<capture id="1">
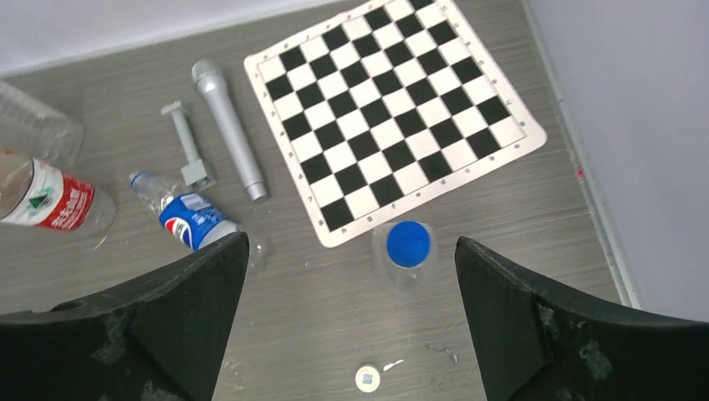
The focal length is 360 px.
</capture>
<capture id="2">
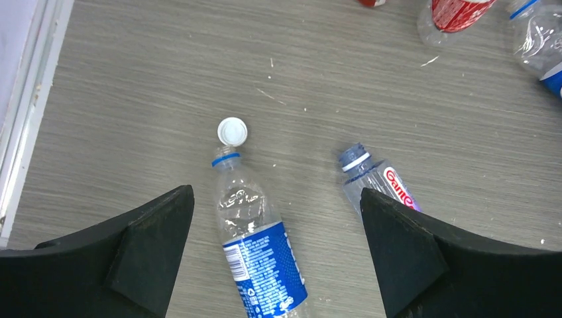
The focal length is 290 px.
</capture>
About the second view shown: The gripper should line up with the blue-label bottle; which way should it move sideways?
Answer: left
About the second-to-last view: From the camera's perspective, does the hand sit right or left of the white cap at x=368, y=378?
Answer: left
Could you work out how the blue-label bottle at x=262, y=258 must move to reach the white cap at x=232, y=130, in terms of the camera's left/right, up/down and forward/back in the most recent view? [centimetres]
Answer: 3.6 left, then 12.2 up, then 5.6 forward
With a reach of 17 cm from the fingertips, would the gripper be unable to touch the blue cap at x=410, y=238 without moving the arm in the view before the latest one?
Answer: Nope.
